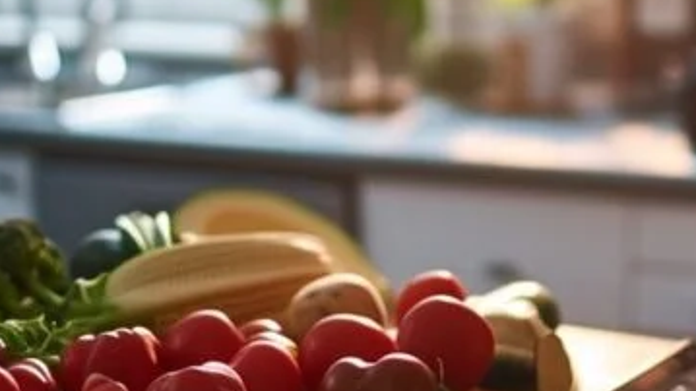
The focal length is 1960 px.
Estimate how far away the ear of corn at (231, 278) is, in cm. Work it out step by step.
Opposite edges: (105, 280), (333, 270)
Physical size ≈ 20.2 cm
Apparent size = √((333 - 105)² + (280 - 270)²) = 228 px
Depth = focal length · physical size / apparent size = 1960 · 20.2 / 228 = 173.6 cm
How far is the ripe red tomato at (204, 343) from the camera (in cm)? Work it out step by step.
Opposite edges: (164, 349), (245, 338)
Physical size ≈ 6.6 cm
Apparent size = √((245 - 164)² + (349 - 338)²) = 82 px
Depth = focal length · physical size / apparent size = 1960 · 6.6 / 82 = 157.8 cm
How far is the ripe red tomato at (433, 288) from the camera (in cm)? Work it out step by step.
Opposite edges: (393, 313), (466, 289)
Physical size ≈ 6.7 cm
Apparent size = √((466 - 393)² + (313 - 289)²) = 77 px
Depth = focal length · physical size / apparent size = 1960 · 6.7 / 77 = 170.5 cm
